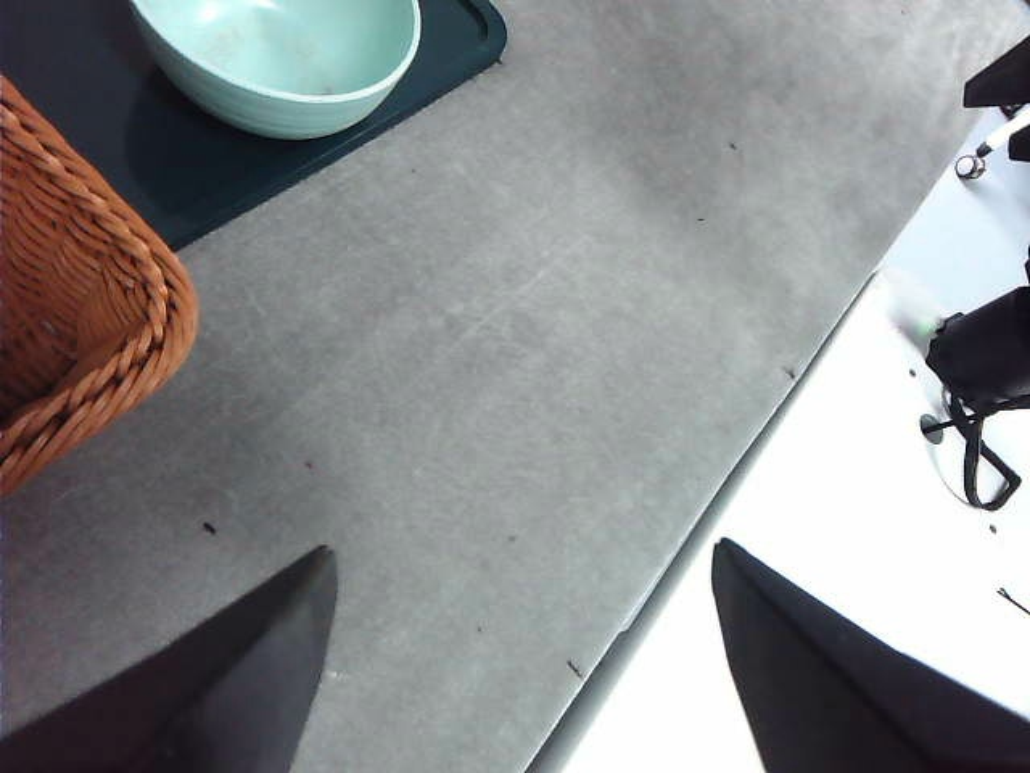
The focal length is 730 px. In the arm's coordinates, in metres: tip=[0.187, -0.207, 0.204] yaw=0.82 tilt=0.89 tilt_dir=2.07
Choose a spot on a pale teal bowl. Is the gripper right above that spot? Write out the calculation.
Pale teal bowl: pixel (284, 68)
Spot straight below the gripper: (359, 673)
Offset right in the image: about -0.066 m
Offset up in the image: about 0.273 m
Image right, in the arm's axes = (cos(yaw), sin(yaw)) = (cos(0.82), sin(0.82)) = (0.682, 0.731)
Image up, in the arm's axes = (-sin(yaw), cos(yaw)) = (-0.731, 0.682)
Move = offset right * image right + offset up * image up = -0.066 * (0.682, 0.731) + 0.273 * (-0.731, 0.682) = (-0.245, 0.138) m
Target = tip + move = (0.187, -0.207) + (-0.245, 0.138) = (-0.058, -0.069) m
Length of the move = sqrt((-0.245)^2 + 0.138^2) = 0.281 m
Lined up (within 0.02 m)? 0.281 >= 0.02, so no
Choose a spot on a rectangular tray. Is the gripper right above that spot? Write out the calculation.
Rectangular tray: pixel (190, 173)
Spot straight below the gripper: (359, 673)
Offset right in the image: about -0.094 m
Offset up in the image: about 0.199 m
Image right, in the arm's axes = (cos(yaw), sin(yaw)) = (cos(0.82), sin(0.82)) = (0.682, 0.731)
Image up, in the arm's axes = (-sin(yaw), cos(yaw)) = (-0.731, 0.682)
Move = offset right * image right + offset up * image up = -0.094 * (0.682, 0.731) + 0.199 * (-0.731, 0.682) = (-0.210, 0.067) m
Target = tip + move = (0.187, -0.207) + (-0.210, 0.067) = (-0.023, -0.140) m
Length of the move = sqrt((-0.210)^2 + 0.067^2) = 0.220 m
Lined up (within 0.02 m)? 0.220 >= 0.02, so no
